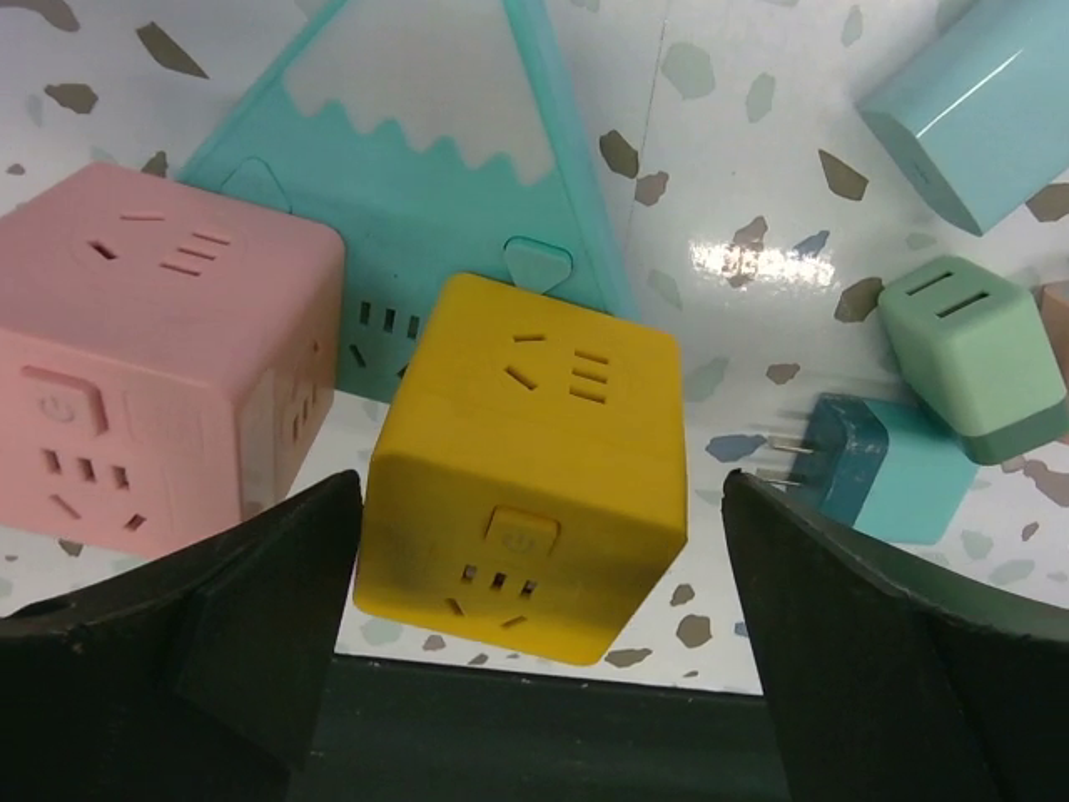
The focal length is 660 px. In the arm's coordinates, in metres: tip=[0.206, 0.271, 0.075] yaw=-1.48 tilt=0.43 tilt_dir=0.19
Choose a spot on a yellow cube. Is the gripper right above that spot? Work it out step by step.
Yellow cube: pixel (526, 468)
Where the gripper would land: (541, 490)
Gap right in the picture ≈ -0.001 m
Gap up in the picture ≈ 0.021 m
Picture right, in the arm's axes = (cos(yaw), sin(yaw)) = (cos(-1.48), sin(-1.48)) = (0.091, -0.996)
Picture up, in the arm's axes = (-sin(yaw), cos(yaw)) = (0.996, 0.091)
Move = gap right × picture right + gap up × picture up = -0.001 × (0.091, -0.996) + 0.021 × (0.996, 0.091) = (0.021, 0.003) m
Goal = tip + move = (0.206, 0.271) + (0.021, 0.003) = (0.227, 0.274) m
Distance to move = √(0.021² + 0.003²) = 0.021 m
Lined up (within 0.02 m)? 0.021 ≥ 0.02, so no
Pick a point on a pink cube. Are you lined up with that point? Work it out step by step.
Pink cube: pixel (159, 368)
Where the gripper would land: (541, 490)
Gap right in the picture ≈ -0.063 m
Gap up in the picture ≈ 0.040 m
Picture right, in the arm's axes = (cos(yaw), sin(yaw)) = (cos(-1.48), sin(-1.48)) = (0.091, -0.996)
Picture up, in the arm's axes = (-sin(yaw), cos(yaw)) = (0.996, 0.091)
Move = gap right × picture right + gap up × picture up = -0.063 × (0.091, -0.996) + 0.040 × (0.996, 0.091) = (0.034, 0.066) m
Goal = tip + move = (0.206, 0.271) + (0.034, 0.066) = (0.240, 0.337) m
Distance to move = √(0.034² + 0.066²) = 0.074 m
Lined up (within 0.02 m)? 0.074 ≥ 0.02, so no
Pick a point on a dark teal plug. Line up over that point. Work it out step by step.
Dark teal plug: pixel (877, 468)
Where the gripper would land: (541, 490)
Gap right in the picture ≈ 0.097 m
Gap up in the picture ≈ -0.019 m (measured in the arm's xy plane; from this camera angle, the point appears above the landing spot)
Picture right, in the arm's axes = (cos(yaw), sin(yaw)) = (cos(-1.48), sin(-1.48)) = (0.091, -0.996)
Picture up, in the arm's axes = (-sin(yaw), cos(yaw)) = (0.996, 0.091)
Move = gap right × picture right + gap up × picture up = 0.097 × (0.091, -0.996) + (-0.019) × (0.996, 0.091) = (-0.010, -0.098) m
Goal = tip + move = (0.206, 0.271) + (-0.010, -0.098) = (0.196, 0.173) m
Distance to move = √((-0.010)² + (-0.098)²) = 0.099 m
Lined up to begin with (within 0.02 m)? 0.099 ≥ 0.02, so no
